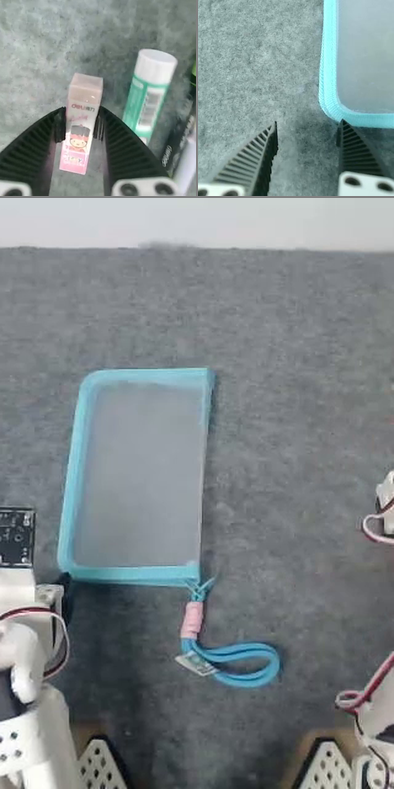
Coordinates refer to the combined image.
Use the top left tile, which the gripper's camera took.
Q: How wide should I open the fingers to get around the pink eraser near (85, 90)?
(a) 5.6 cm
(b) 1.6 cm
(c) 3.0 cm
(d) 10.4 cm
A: b
